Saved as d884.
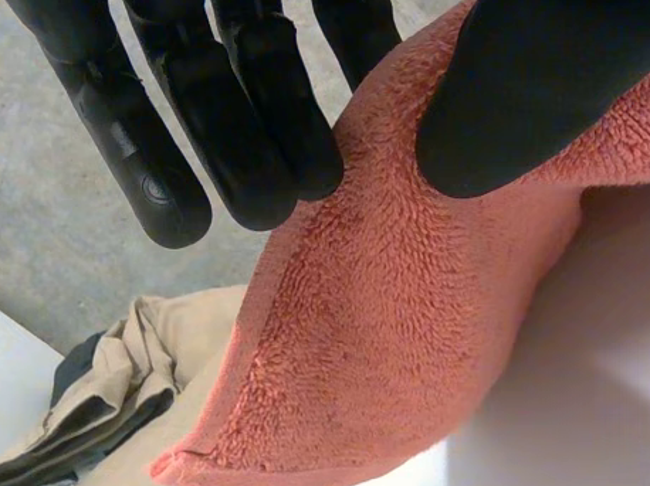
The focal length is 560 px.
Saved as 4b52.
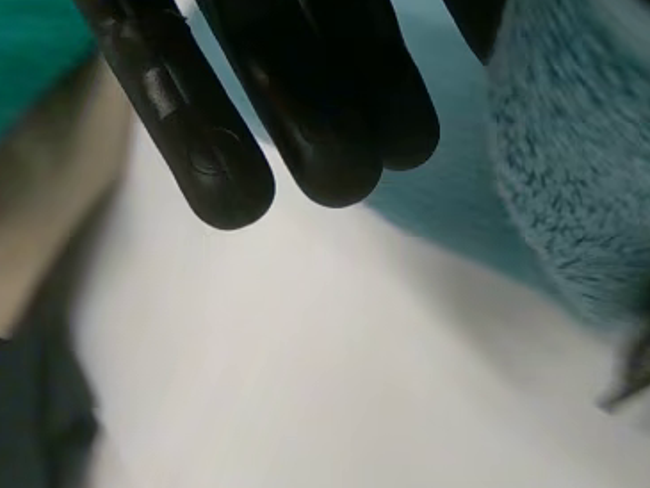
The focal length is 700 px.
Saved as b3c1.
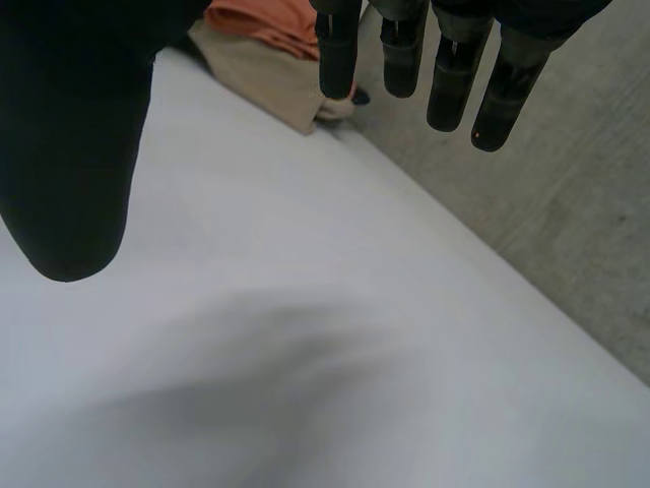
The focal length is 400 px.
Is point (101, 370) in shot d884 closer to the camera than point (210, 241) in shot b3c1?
no
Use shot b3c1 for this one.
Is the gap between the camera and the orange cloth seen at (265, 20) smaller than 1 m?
yes
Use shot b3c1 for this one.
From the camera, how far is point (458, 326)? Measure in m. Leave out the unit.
0.369
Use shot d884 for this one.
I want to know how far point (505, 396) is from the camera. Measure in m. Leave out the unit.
0.271
